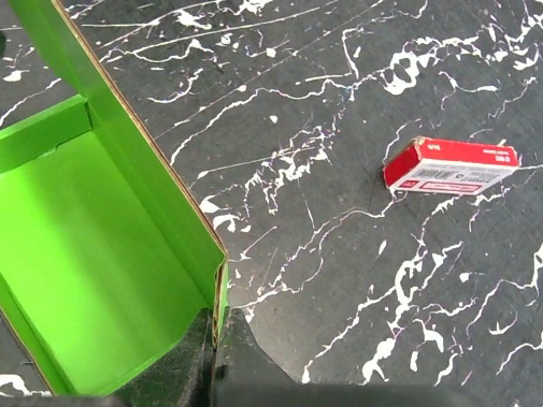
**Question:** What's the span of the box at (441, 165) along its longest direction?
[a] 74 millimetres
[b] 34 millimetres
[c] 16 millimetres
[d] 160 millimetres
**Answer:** [a] 74 millimetres

